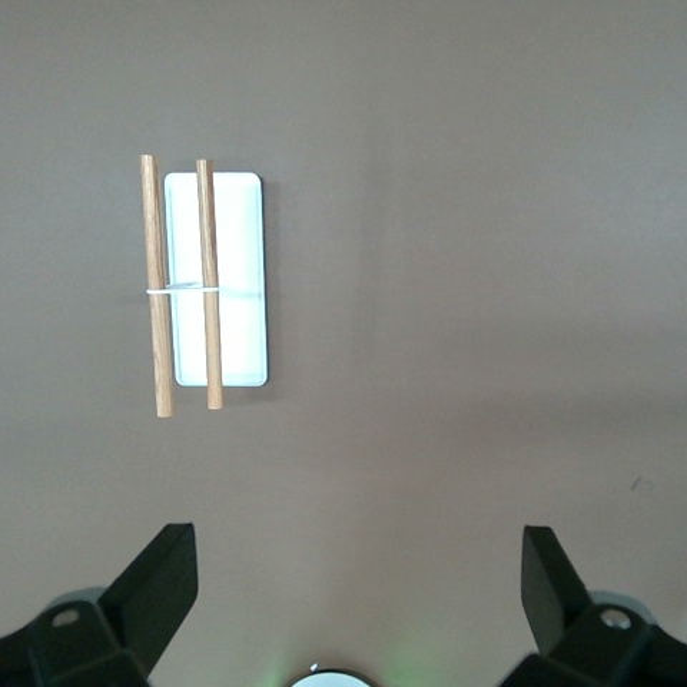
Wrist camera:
Where is the spot located at 215,299 left-right relative to the gripper fingers, and how far, in inches?
Answer:
Left 6.5 inches
In the gripper's frame of reference, is the spot located at 215,299 up or down from the jaws' axis, and how much, in inches?
Answer:
Up 3.1 inches
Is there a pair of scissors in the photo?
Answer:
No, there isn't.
Looking down the gripper's axis, how far ahead of the tips is the spot located at 215,299, in inches?
Answer:
Around 15.3 inches
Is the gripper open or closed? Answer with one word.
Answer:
Open
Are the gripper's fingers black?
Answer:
Yes, the gripper's fingers are black.
